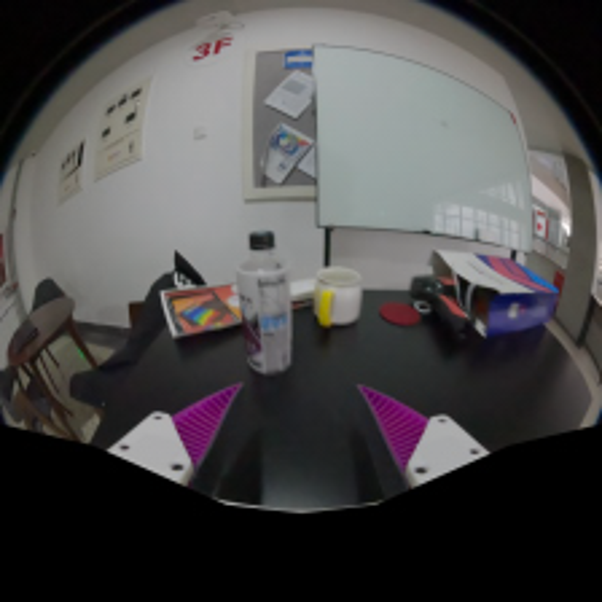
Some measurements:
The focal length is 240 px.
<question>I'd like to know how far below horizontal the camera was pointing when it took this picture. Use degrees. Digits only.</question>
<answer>27</answer>
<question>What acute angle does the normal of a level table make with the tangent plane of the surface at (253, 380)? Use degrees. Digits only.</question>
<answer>90</answer>
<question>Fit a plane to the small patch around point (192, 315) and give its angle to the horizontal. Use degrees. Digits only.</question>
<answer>3</answer>
